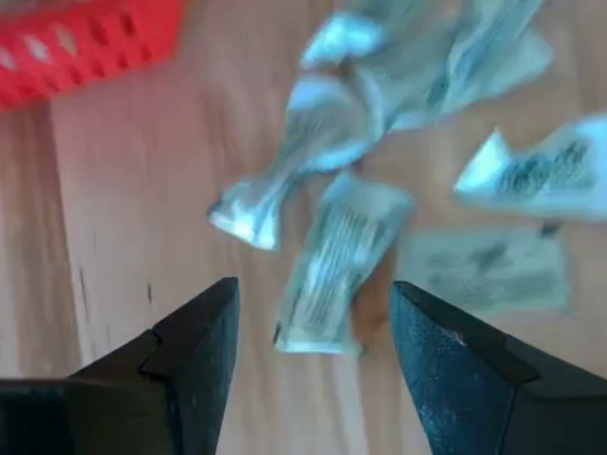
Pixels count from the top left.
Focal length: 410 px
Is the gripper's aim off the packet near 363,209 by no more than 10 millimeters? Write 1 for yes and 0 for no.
0
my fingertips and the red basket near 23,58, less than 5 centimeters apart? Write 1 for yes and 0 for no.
0
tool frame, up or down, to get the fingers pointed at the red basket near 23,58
up
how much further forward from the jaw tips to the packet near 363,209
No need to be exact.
4 centimeters
